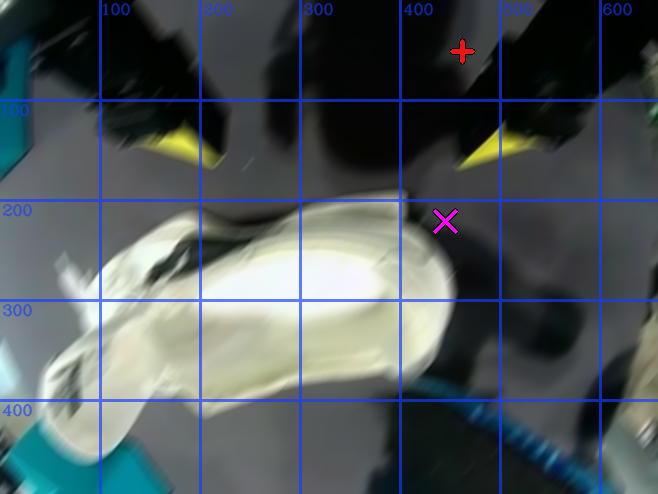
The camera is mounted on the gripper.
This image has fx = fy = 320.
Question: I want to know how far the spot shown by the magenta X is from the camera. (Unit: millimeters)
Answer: 215 millimeters.

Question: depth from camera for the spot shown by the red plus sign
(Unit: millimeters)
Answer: 183 millimeters.

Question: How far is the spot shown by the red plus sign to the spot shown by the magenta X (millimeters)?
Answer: 128 millimeters.

